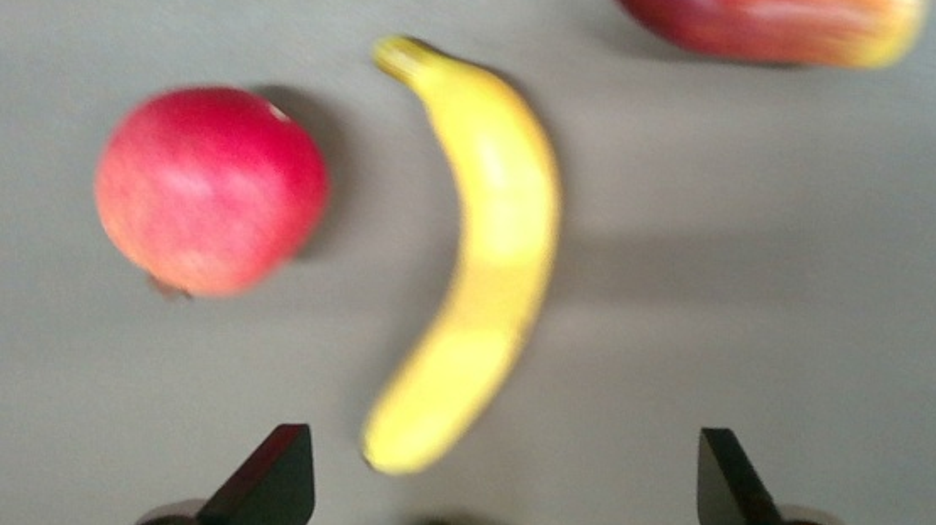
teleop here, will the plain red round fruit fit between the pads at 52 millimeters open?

No

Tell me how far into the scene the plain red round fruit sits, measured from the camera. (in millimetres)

~224 millimeters

